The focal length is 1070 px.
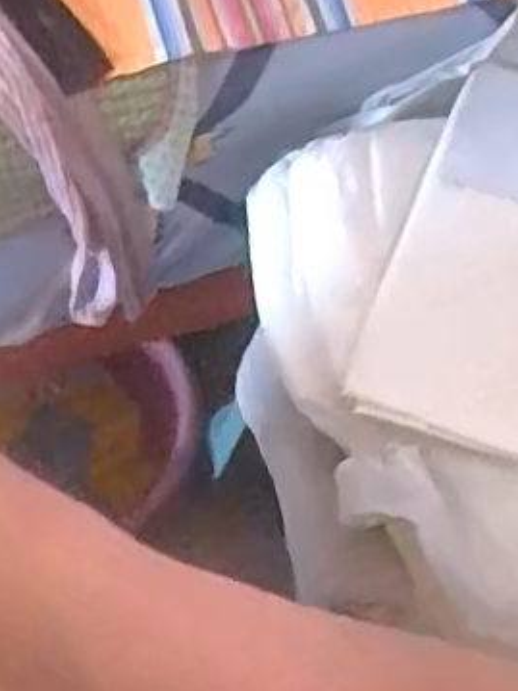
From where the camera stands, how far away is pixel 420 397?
0.563 metres

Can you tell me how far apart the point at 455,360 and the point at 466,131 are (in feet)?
0.498

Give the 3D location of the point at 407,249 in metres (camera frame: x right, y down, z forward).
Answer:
(0.083, -0.055, 0.604)

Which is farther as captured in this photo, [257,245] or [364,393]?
[257,245]

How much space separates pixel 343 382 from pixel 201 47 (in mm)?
203

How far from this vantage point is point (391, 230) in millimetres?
612

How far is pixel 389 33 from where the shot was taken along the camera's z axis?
24.46 inches

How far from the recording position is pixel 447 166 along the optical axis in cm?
62.9

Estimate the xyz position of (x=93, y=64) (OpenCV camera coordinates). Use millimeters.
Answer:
(-91, -155, 577)

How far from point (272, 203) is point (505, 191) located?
0.136 metres

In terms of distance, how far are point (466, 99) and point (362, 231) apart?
115 mm

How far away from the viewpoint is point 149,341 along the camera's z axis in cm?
84.9

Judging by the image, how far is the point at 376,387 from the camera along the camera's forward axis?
22.02 inches

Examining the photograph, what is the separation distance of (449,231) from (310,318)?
9.4cm

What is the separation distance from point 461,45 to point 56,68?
0.242 meters

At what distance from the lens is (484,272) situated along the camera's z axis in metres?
0.598

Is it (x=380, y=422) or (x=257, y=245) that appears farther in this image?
(x=257, y=245)

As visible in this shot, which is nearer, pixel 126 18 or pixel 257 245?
pixel 126 18

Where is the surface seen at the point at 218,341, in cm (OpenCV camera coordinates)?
(-3.2, -0.4, 85.2)

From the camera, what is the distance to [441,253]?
0.603 meters

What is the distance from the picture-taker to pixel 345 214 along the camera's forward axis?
2.034 ft
